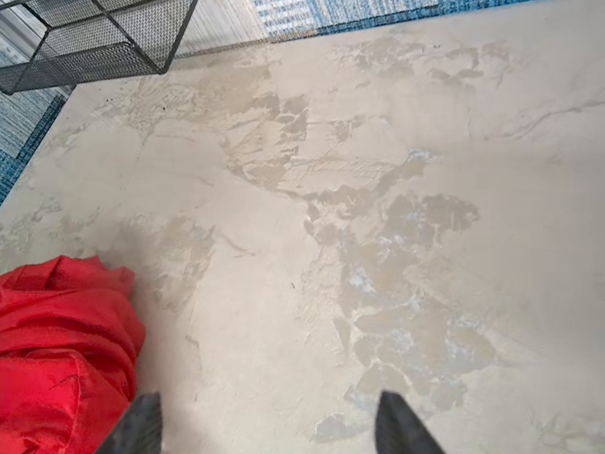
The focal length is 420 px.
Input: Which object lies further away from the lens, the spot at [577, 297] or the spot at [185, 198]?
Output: The spot at [185, 198].
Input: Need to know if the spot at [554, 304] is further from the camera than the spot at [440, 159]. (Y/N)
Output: N.
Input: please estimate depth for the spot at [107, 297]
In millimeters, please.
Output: Around 333 millimeters.
